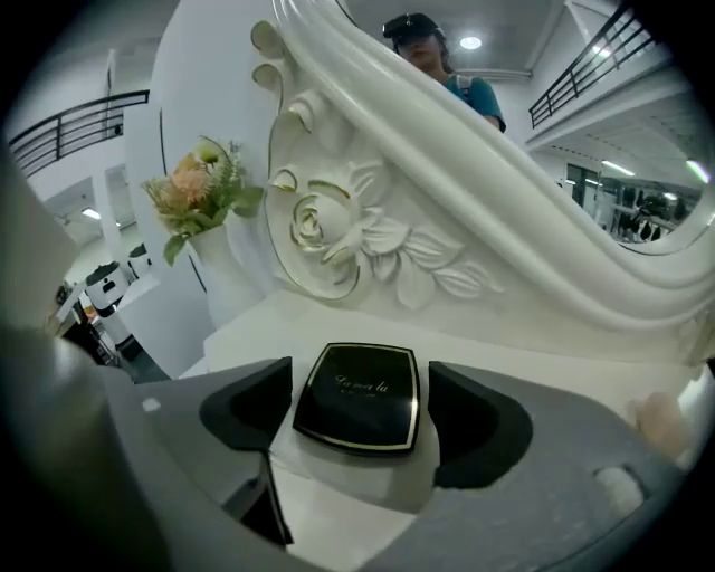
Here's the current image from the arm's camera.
Let me know the depth of the spot at 354,306. Answer in mm. Answer: 169mm
Let me know the depth of the black square compact at 360,398. Answer in mm. Answer: 82mm
Let me know the depth of the spot at 444,355. Answer in mm. Answer: 117mm
Let me know the depth of the spot at 407,153. Answer in mm. Answer: 75mm
Let me know the depth of the spot at 506,345. Answer in mm. Answer: 102mm
Let me know the depth of the spot at 356,153. Answer in mm. Answer: 94mm
